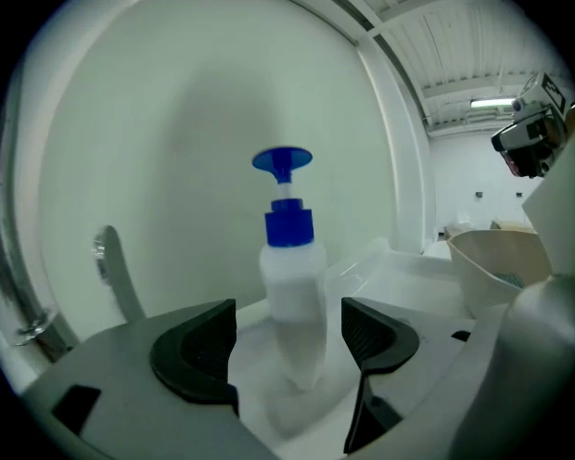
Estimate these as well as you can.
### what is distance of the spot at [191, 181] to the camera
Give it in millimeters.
205 mm.

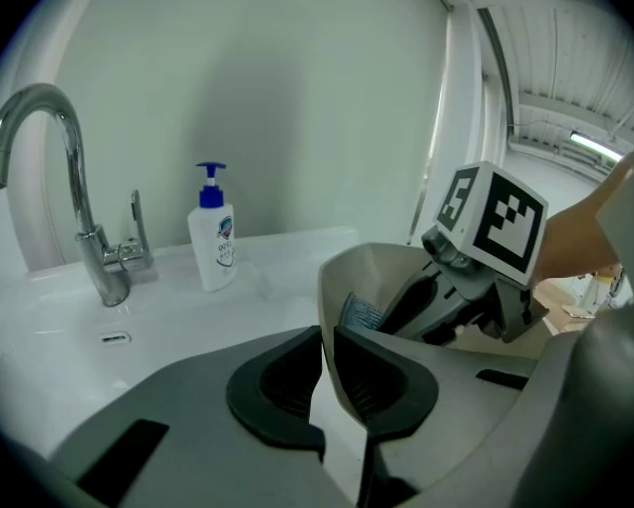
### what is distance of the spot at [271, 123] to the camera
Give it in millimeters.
319 mm.

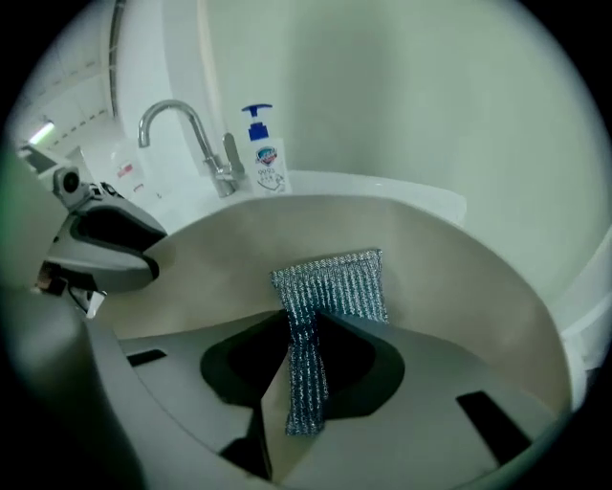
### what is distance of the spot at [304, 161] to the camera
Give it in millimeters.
387 mm.

